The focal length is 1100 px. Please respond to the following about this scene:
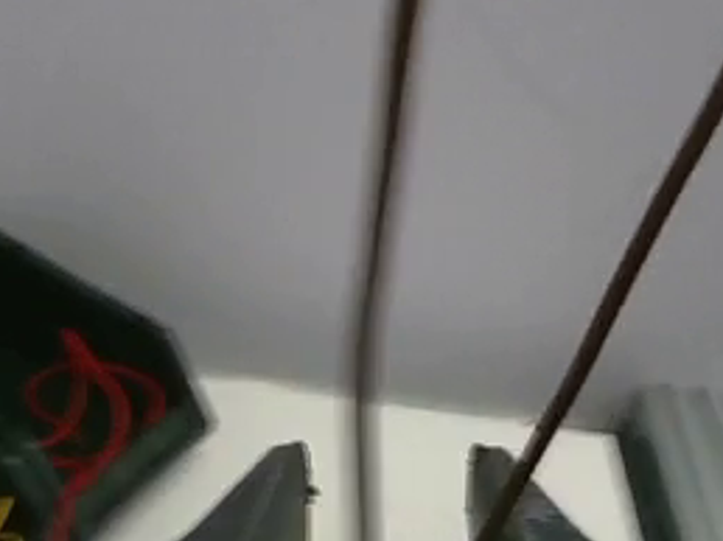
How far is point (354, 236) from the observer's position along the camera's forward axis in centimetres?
70.7

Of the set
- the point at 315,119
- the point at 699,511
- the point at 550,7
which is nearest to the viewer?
the point at 550,7

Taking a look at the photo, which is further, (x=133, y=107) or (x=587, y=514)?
(x=587, y=514)

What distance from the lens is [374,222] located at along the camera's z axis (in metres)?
0.68

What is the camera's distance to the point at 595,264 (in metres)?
0.73

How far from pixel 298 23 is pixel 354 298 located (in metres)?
0.20

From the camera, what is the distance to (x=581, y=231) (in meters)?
0.71

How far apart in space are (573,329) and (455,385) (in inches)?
3.72

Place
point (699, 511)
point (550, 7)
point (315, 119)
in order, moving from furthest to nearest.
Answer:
point (699, 511)
point (315, 119)
point (550, 7)

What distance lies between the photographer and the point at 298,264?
72.0 cm

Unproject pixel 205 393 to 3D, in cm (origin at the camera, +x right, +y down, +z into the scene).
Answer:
(-9.8, 7.8, 69.5)

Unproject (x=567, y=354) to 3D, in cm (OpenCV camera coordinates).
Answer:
(14.6, 6.0, 77.5)

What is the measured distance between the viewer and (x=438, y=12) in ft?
2.02

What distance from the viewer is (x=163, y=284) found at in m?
0.73

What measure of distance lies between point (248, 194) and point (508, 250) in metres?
0.17

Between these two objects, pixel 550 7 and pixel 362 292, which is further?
pixel 362 292

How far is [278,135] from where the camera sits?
66.0 cm

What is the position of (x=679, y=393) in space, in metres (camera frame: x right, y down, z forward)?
(0.234, 0.091, 0.798)

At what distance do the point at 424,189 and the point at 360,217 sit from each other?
4.5cm

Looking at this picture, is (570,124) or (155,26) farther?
(570,124)

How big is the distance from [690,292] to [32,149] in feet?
1.43

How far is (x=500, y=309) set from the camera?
2.457 feet

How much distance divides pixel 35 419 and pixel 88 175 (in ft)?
0.49
